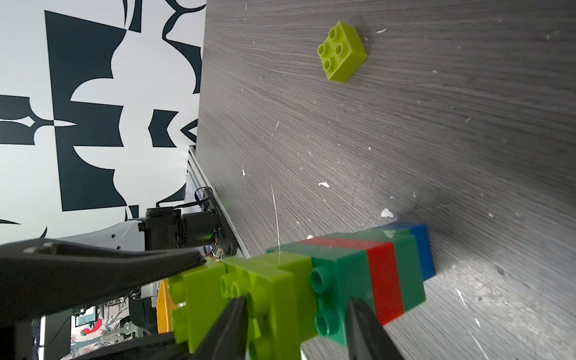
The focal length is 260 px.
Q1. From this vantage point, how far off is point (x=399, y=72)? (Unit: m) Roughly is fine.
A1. 0.18 metres

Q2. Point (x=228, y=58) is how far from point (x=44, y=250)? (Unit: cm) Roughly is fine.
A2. 45 centimetres

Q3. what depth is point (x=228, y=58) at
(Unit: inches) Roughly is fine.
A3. 19 inches

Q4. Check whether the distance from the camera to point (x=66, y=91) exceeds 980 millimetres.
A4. no

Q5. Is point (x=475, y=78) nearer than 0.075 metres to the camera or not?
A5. no

